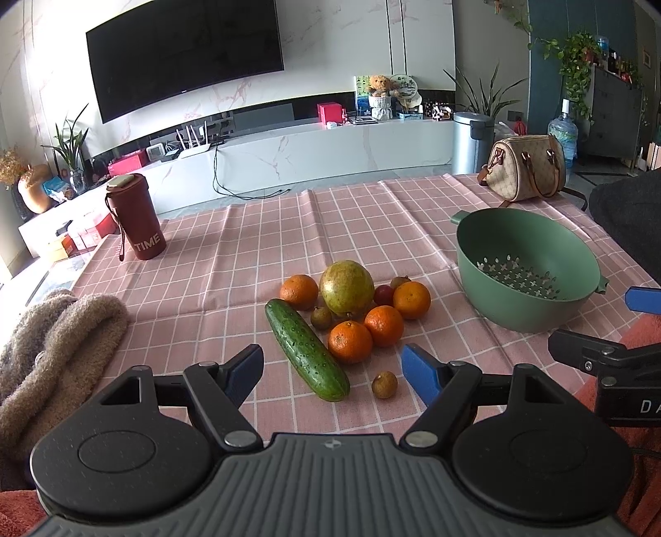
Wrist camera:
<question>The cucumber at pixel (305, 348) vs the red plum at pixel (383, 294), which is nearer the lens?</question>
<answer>The cucumber</answer>
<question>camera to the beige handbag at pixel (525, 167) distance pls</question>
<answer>Roughly 514 mm</answer>
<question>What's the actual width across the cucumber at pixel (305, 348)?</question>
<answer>Roughly 37 mm</answer>
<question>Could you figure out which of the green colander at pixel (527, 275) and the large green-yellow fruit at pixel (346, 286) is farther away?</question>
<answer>The green colander</answer>
